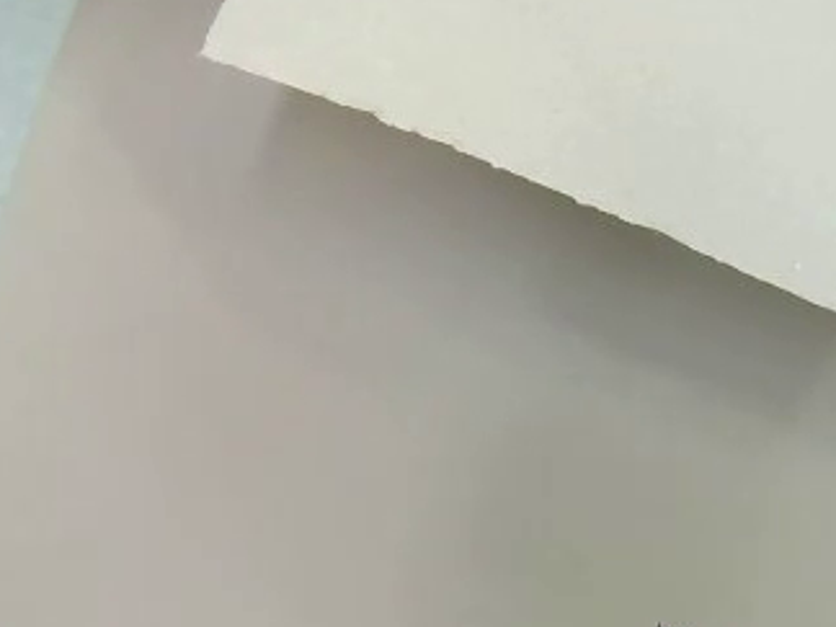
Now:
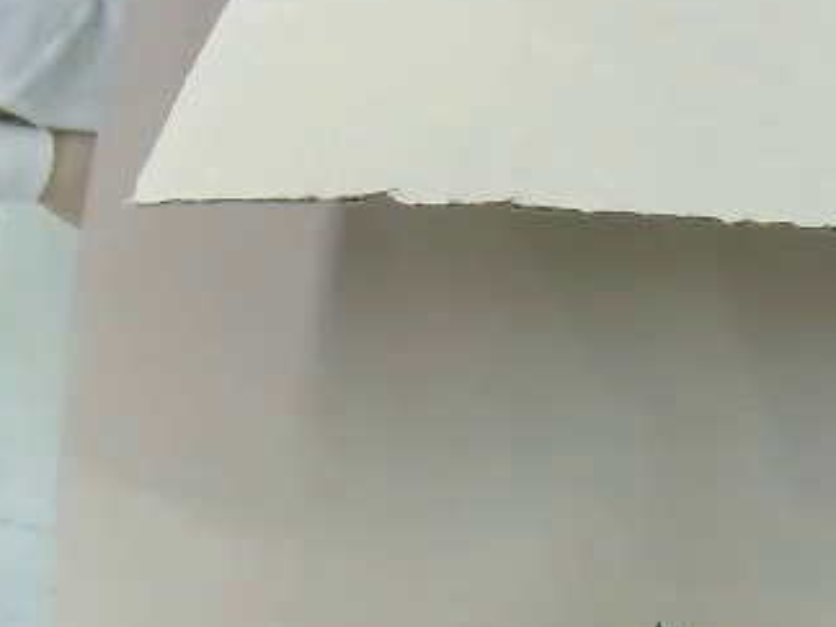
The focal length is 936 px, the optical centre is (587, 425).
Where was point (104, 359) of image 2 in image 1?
[73, 50]
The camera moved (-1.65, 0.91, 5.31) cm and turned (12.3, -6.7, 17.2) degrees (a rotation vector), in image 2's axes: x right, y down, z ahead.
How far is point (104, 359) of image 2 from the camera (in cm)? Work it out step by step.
In image 1: (73, 50)
Lens distortion: too large to triangulate
Depth ~ 38.5 cm
